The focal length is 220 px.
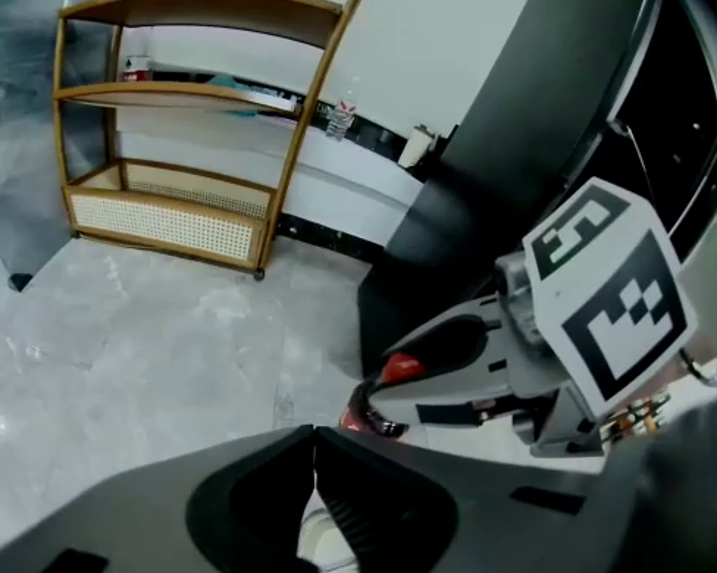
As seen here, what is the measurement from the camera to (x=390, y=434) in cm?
14.7

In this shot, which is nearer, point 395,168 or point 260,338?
point 260,338

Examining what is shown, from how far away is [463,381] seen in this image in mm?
112

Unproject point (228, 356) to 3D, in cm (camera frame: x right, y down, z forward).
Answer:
(-29.3, 15.6, 43.1)

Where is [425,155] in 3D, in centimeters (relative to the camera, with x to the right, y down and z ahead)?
(31.4, -59.4, 96.1)

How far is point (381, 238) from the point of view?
0.966 meters

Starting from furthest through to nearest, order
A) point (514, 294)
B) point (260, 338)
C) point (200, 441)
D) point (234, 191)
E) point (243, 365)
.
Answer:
point (234, 191), point (260, 338), point (243, 365), point (200, 441), point (514, 294)

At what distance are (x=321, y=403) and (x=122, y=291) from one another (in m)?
0.602

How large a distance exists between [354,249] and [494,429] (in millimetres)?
895

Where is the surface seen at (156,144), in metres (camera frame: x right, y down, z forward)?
(-0.686, -0.553, 0.543)

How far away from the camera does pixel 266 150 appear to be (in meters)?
0.672

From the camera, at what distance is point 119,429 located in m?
0.203

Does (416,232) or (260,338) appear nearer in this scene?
(260,338)

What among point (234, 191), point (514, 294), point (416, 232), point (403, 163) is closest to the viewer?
point (514, 294)

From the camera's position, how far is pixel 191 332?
1.385 ft

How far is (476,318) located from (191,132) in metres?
0.945

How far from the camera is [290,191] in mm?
779

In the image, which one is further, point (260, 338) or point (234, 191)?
point (234, 191)

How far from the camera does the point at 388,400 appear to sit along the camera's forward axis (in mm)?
138

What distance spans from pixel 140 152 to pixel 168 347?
0.775 m

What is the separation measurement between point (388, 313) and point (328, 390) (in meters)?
0.244

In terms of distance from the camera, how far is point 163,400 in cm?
29.0

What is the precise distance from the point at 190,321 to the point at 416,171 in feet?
3.210
